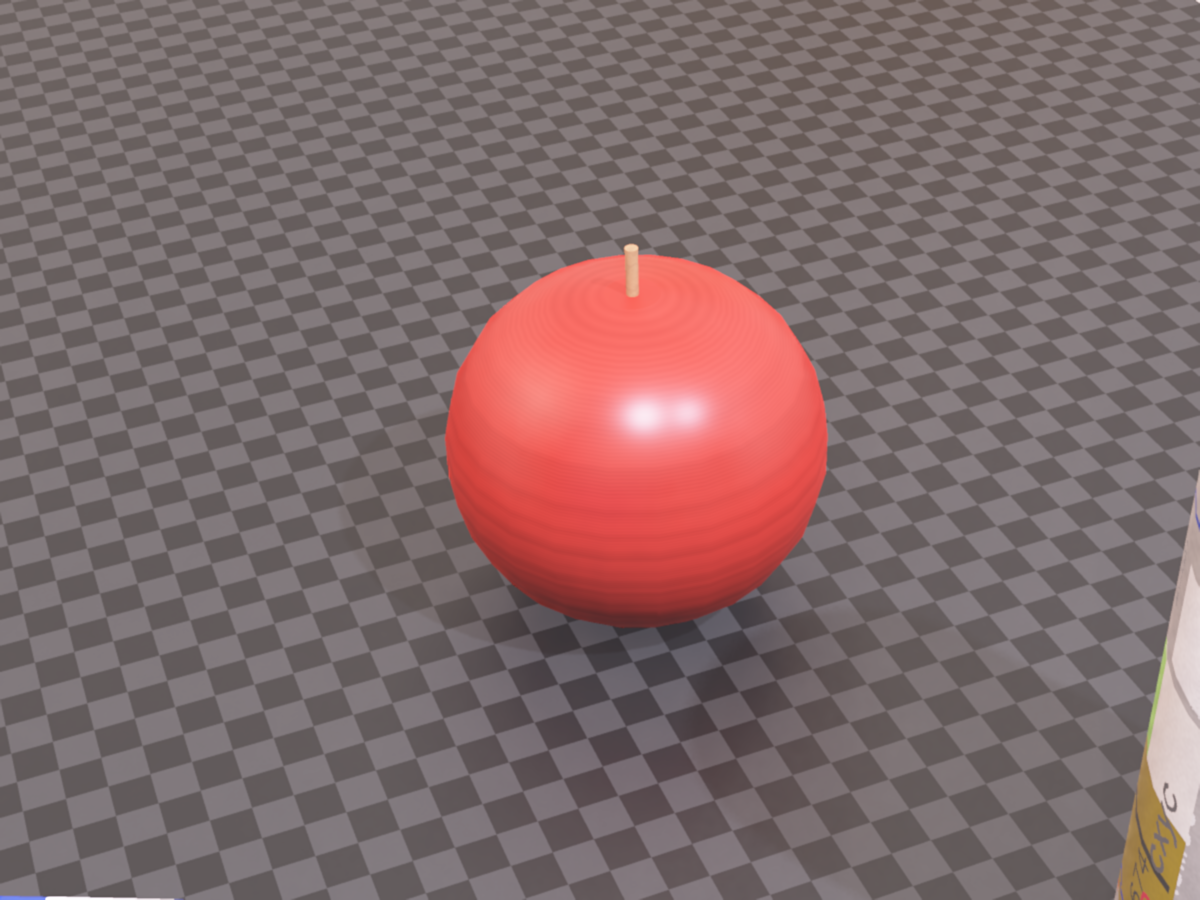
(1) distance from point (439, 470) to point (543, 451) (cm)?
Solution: 9.0
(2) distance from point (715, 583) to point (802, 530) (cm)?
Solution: 2.5
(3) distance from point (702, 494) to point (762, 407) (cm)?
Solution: 2.1
